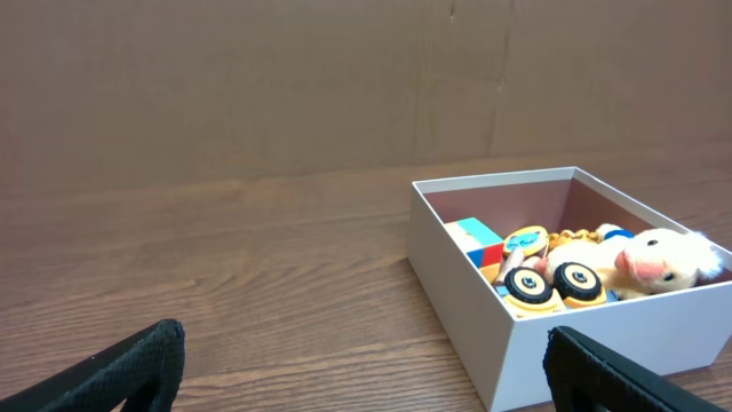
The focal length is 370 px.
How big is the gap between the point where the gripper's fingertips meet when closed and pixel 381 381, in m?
0.207

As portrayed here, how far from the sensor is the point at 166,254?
1.379 ft

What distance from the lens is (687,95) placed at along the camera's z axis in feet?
2.322

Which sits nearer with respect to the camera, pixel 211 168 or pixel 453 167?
pixel 211 168

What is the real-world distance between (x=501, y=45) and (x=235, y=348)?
569mm

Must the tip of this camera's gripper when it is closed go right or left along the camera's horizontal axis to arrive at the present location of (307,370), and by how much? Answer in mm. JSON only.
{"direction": "left", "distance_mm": 45}

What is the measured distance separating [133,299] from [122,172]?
0.937ft

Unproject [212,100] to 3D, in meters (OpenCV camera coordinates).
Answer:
(-0.224, -0.155, 0.536)

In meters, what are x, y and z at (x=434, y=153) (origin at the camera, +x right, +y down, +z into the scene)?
(0.118, -0.094, 0.653)

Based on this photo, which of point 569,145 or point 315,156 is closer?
point 315,156

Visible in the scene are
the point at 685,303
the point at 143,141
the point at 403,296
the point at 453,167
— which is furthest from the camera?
the point at 453,167

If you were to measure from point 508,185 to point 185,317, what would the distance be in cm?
34.2

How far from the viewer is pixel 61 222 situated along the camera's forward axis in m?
0.482

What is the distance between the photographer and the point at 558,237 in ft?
1.232

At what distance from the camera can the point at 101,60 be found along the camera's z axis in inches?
19.05

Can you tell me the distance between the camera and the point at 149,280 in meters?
0.380

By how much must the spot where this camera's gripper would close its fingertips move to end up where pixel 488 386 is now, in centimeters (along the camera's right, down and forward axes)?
(8.3, 8.6, 15.3)

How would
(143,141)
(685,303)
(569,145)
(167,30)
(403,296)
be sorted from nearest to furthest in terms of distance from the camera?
(685,303) < (403,296) < (167,30) < (143,141) < (569,145)

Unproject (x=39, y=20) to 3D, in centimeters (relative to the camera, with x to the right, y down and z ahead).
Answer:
(-40.1, -23.0, 45.2)

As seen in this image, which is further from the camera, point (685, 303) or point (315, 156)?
point (315, 156)

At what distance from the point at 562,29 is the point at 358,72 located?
0.342m

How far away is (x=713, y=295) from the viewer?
0.233m

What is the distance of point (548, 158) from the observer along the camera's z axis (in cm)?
67.9

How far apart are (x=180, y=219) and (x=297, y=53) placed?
282mm

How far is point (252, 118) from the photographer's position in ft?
1.837

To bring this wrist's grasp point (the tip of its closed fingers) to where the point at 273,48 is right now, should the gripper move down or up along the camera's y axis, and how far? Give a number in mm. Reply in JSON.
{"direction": "up", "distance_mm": 257}

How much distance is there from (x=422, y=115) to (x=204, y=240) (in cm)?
38.6
